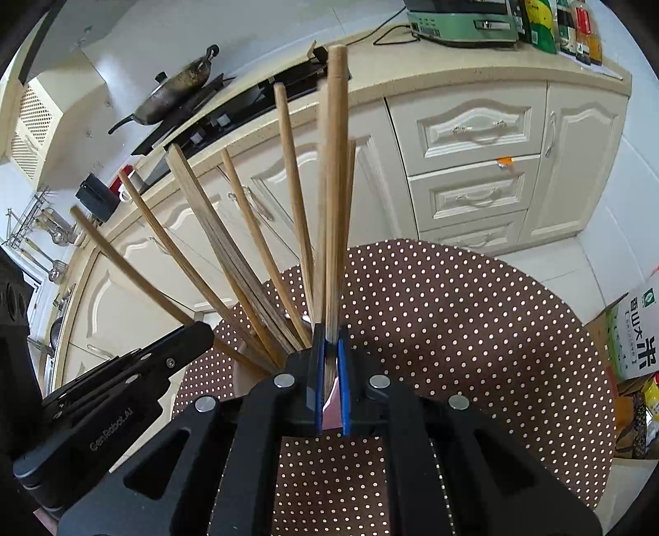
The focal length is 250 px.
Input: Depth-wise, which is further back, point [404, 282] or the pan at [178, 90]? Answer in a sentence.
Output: Between point [404, 282] and the pan at [178, 90], the more distant from the lens is the pan at [178, 90].
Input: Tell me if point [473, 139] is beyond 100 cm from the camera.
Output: No.
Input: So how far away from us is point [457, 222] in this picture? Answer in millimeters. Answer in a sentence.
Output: From the lens, point [457, 222] is about 708 mm away.
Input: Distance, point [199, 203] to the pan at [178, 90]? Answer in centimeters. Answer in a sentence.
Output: The pan at [178, 90] lies at a distance from point [199, 203] of about 71.3 cm.
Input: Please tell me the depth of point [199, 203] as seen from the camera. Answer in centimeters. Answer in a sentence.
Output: Point [199, 203] sits 13.0 cm from the camera.
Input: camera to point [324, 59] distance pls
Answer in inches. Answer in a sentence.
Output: The camera sees point [324, 59] at a depth of 21.5 in.
